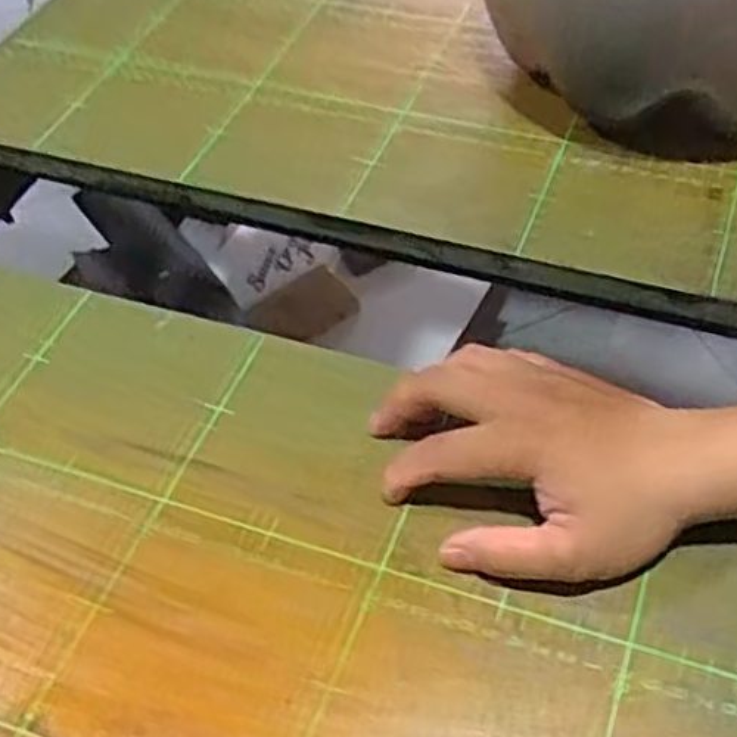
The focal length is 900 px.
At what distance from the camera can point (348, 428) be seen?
41.4cm

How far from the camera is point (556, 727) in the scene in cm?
32.1

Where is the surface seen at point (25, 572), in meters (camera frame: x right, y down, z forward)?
(-0.139, 0.084, 0.386)

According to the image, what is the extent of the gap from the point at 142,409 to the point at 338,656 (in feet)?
0.511

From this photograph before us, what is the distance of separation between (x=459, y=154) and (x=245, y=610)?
11.66 inches

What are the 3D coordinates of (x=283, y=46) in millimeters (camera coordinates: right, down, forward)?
(-55, -214, 608)

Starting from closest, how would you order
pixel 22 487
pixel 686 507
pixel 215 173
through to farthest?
pixel 686 507, pixel 22 487, pixel 215 173

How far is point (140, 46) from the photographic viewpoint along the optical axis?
0.626 meters

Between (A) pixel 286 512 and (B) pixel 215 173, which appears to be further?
(B) pixel 215 173

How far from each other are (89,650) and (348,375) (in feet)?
0.529

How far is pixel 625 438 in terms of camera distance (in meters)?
0.334

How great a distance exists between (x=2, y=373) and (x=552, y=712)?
30.2 cm

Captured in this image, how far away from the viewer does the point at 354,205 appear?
1.657ft

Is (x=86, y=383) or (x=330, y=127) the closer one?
(x=86, y=383)

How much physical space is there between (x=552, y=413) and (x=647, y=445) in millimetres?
38

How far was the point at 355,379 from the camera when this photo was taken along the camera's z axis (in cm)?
43.1

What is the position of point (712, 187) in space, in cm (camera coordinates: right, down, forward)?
(19.0, -10.0, 48.3)

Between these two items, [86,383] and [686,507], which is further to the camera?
[86,383]

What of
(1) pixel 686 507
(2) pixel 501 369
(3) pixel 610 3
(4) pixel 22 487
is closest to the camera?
(1) pixel 686 507

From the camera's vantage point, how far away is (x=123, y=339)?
1.520ft

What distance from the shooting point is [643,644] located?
0.333 meters

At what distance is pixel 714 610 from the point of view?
1.105 feet

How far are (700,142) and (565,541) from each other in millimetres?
286
